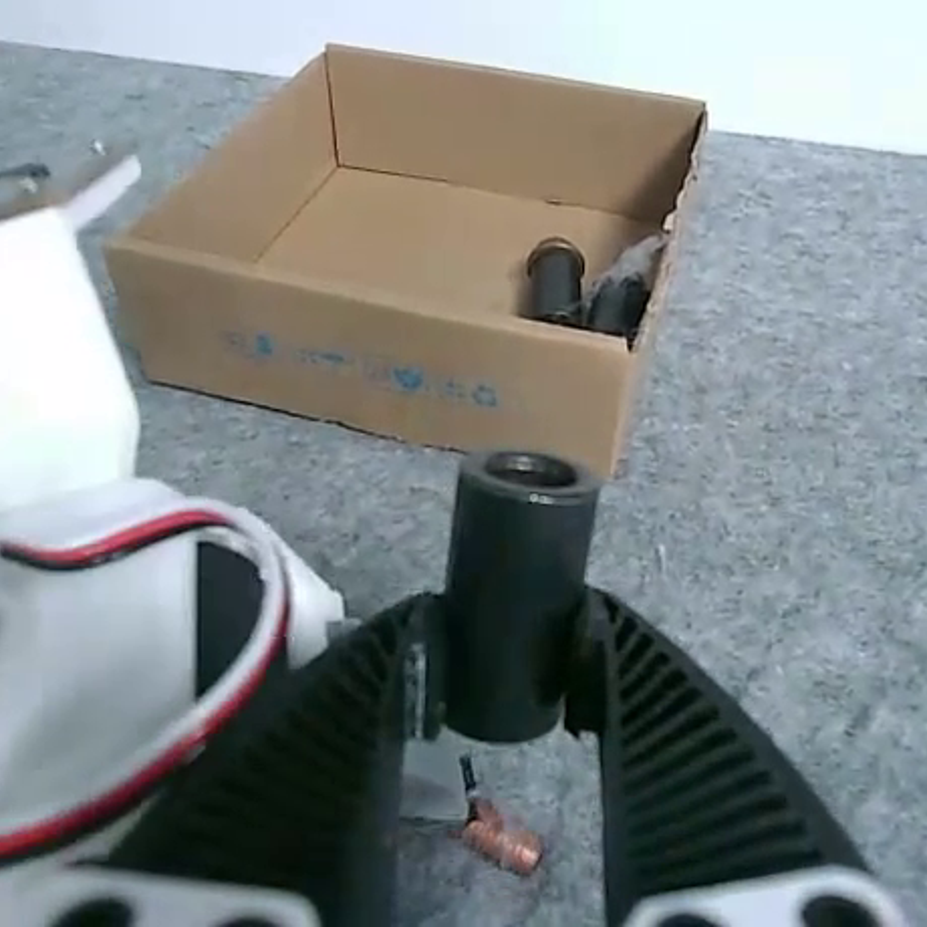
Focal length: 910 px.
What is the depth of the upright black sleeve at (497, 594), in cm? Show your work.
Actual span ≈ 1.9 cm
Endpoints: (445, 587), (578, 607)
Apparent span = √((578 - 445)² + (607 - 587)²) = 134 px
Distance from the camera = focal length · actual span / apparent span = 910 · 1.9 / 134 = 12.9 cm
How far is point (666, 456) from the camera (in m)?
0.274
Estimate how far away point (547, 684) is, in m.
0.127
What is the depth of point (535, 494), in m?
0.119
